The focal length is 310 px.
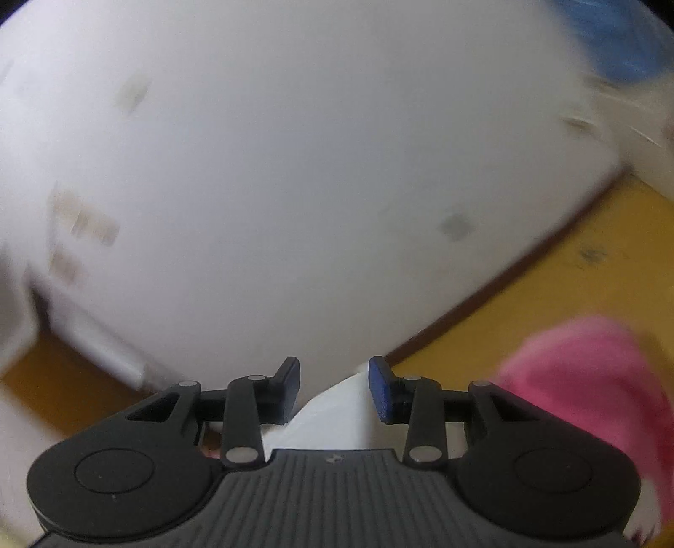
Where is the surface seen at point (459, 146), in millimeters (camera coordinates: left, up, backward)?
(-322, 372, -710)

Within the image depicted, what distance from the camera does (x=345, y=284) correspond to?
3.441 feet

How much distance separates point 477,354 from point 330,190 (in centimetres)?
66.3

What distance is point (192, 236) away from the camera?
0.997 metres

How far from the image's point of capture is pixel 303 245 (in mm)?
971

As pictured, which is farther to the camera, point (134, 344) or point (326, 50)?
point (134, 344)

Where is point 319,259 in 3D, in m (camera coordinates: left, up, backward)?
(0.049, 0.099, -0.995)

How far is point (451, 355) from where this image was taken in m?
1.021

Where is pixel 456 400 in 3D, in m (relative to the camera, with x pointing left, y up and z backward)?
(-0.035, -0.032, -0.082)

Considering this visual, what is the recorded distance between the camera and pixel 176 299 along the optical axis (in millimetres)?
1222

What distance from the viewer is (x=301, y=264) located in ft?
3.338

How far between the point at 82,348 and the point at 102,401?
433 millimetres

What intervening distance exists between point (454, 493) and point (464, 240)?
3.095 feet

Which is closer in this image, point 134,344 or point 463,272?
point 463,272

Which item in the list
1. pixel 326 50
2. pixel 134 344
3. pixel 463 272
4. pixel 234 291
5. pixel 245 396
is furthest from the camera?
pixel 134 344

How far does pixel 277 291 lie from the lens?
1104 mm

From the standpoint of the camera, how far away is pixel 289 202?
2.888 feet

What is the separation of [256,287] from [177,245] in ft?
1.098

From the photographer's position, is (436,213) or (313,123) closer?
(313,123)

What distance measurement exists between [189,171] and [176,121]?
0.168m

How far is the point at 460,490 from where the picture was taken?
0.046 metres

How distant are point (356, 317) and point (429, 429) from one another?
1.074 metres

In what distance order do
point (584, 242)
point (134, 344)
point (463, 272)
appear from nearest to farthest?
point (584, 242) < point (463, 272) < point (134, 344)
